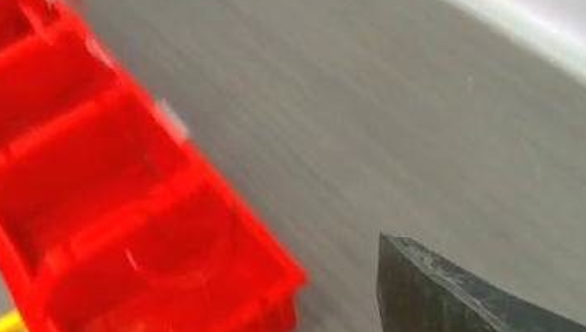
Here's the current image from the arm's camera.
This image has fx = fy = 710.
which one is more distant the point at x=441, y=156 or the point at x=349, y=35 Answer: The point at x=349, y=35.
Is the point at x=303, y=241 less than 0.4 m from the camera? (Y/N) Answer: N.
How much distance separates the camera from the point at x=452, y=161? (Unit: m) Roughly is fine. Answer: Roughly 0.62 m.
Tell me which of the point at x=203, y=54 and the point at x=431, y=285 sits nearer to the lens. Answer: The point at x=431, y=285.
